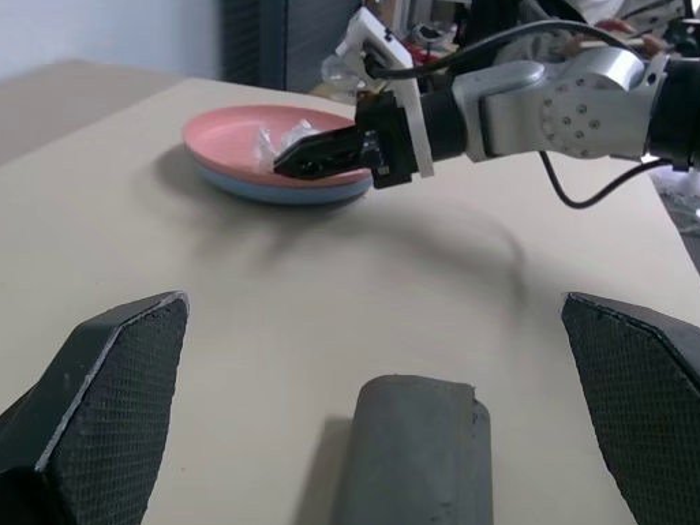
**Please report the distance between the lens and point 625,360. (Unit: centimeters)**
8.3 cm

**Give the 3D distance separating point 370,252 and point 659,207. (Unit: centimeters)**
31.2 cm

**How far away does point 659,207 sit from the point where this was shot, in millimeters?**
530 mm

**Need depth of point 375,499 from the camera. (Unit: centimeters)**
19.9 cm

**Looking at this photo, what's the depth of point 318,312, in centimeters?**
34.0 cm

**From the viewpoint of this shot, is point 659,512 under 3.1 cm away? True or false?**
false

